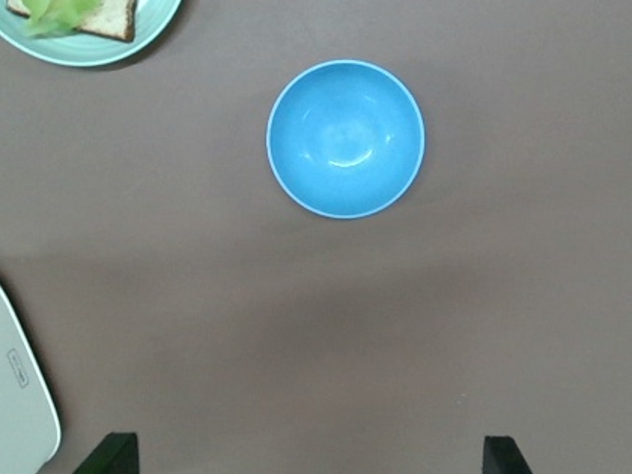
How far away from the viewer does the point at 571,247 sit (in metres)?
0.57

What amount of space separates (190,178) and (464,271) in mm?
283

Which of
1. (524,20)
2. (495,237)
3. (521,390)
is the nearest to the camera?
(524,20)

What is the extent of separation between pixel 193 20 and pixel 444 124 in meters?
0.25

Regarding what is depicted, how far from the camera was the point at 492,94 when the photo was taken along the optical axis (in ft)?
1.75

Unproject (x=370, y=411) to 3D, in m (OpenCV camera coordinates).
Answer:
(0.059, 0.185, 0.618)

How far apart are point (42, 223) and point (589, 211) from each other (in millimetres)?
534

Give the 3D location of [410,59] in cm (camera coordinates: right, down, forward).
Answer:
(8.7, -16.4, 53.1)

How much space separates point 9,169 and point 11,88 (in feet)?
0.25

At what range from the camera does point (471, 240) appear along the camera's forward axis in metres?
0.57

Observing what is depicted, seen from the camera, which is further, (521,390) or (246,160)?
(521,390)

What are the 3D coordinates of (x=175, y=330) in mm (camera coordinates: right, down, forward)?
(-142, 94, 603)

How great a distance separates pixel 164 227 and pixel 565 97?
40.3cm

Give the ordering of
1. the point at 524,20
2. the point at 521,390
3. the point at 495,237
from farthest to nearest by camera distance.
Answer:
the point at 521,390 > the point at 495,237 > the point at 524,20

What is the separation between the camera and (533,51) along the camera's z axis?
0.52 metres

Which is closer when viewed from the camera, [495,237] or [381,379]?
[495,237]

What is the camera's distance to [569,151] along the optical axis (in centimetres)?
54.5

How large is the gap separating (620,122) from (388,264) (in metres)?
0.26

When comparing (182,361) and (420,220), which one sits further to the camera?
(182,361)

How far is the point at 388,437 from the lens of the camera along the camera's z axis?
0.62 meters

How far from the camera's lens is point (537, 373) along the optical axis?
0.60m

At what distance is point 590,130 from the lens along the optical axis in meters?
0.54

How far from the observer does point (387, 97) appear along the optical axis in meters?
0.51
